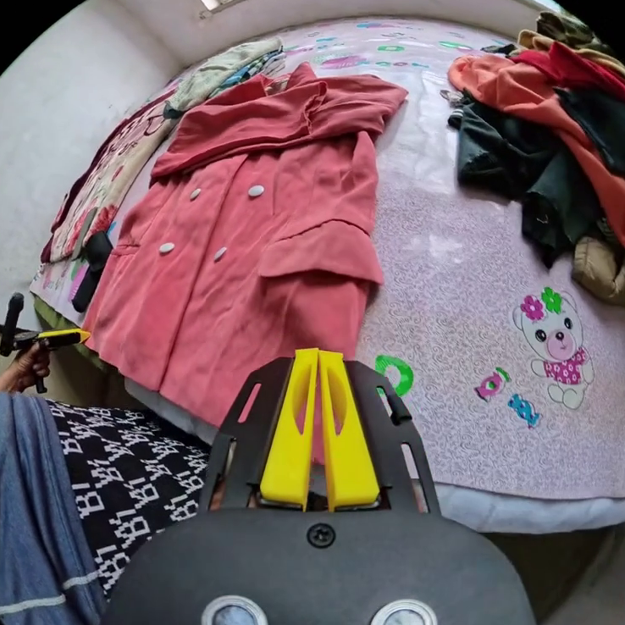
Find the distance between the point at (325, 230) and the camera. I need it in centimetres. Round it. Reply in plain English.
The point at (325, 230) has a depth from the camera of 30 cm.

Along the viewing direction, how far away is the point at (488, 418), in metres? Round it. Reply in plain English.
The camera is separated from the point at (488, 418) by 0.23 m.

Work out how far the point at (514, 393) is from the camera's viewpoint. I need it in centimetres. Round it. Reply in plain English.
From the viewpoint of this photo, the point at (514, 393) is 23 cm away.

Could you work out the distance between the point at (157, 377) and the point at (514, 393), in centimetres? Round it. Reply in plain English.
A string stretched from the point at (157, 377) to the point at (514, 393) would measure 55 cm.

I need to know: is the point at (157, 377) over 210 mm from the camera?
yes

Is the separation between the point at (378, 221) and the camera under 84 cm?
yes

